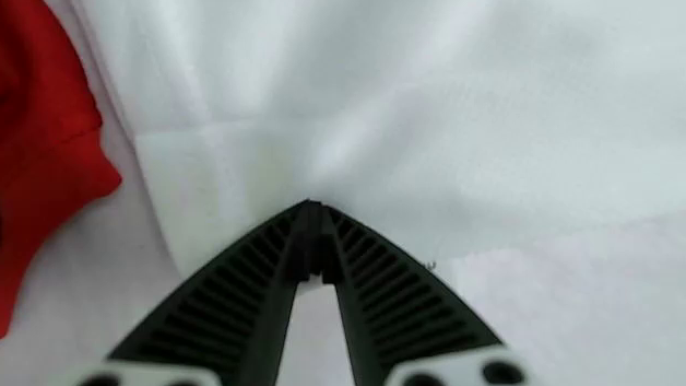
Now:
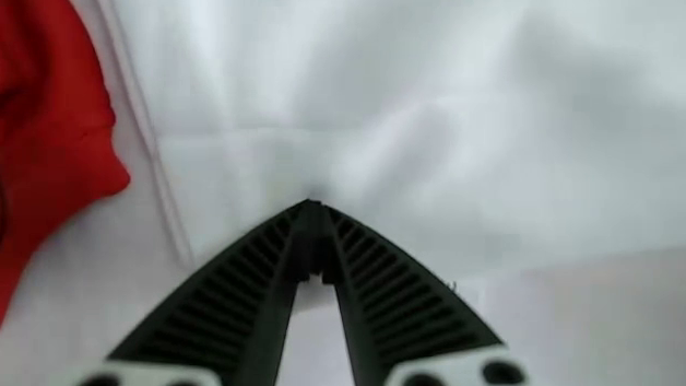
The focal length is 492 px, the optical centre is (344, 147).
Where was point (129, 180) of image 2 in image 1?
[121, 180]
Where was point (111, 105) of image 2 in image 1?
[97, 107]
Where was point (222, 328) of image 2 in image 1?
on the gripper
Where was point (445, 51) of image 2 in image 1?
[417, 33]
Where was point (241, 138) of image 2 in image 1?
[224, 132]
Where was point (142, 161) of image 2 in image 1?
[130, 161]
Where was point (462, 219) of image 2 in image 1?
[448, 199]
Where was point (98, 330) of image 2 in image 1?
[102, 329]
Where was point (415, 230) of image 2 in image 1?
[402, 213]
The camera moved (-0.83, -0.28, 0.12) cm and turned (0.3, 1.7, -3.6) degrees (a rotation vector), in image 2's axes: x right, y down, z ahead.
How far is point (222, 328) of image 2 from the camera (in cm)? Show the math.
In image 1: it moves with the camera, so can't triangulate
Depth ≈ 8.6 cm
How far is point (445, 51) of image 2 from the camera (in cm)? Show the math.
In image 1: (417, 33)
Lens distortion: small
Corrected for the turn = (417, 33) rotated by (-0.3, -1.7, 3.6) degrees = (409, 41)
Shift in x = 409 - 445 = -36 px
Pixels from centre = 409 - 344 = 65 px
Depth = (focal length × move right - pixels from centre × move ahead) / shift = (492 × (-0.83) - 65 × 0.12) / (-36) = (-408.36 - 7.8) / (-36) = -416.16 / (-36) = 11.6 cm
